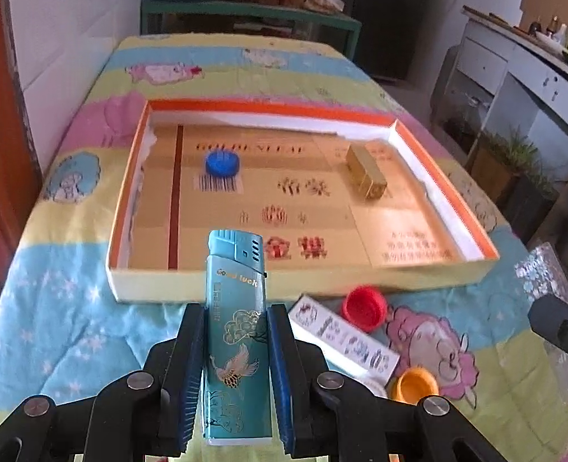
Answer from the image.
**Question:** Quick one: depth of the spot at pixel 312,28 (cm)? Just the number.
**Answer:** 219.0

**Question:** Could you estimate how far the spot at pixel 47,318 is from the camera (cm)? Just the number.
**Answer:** 17.6

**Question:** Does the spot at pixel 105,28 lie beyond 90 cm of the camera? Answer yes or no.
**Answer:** no

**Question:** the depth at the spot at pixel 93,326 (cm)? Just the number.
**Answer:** 18.2

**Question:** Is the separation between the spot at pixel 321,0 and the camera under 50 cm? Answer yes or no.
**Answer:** no

